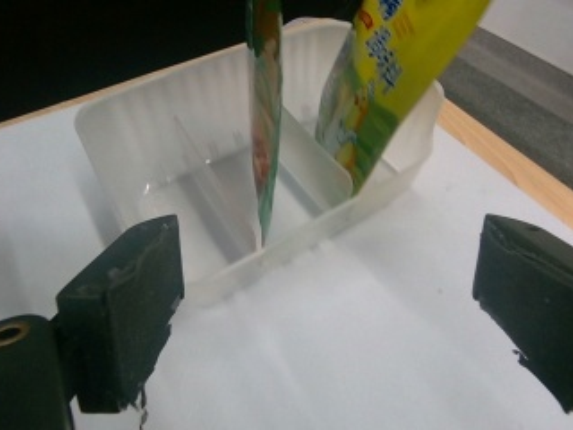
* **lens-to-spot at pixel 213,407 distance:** 9.3 inches.
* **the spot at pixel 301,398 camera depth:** 9.4 inches.
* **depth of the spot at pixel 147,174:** 12.9 inches.
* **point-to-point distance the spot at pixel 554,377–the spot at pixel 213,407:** 8.3 inches.
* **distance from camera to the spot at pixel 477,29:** 63.8 inches.
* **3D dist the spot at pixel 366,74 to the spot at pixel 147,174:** 7.6 inches.
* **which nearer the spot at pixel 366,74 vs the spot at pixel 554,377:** The spot at pixel 554,377.
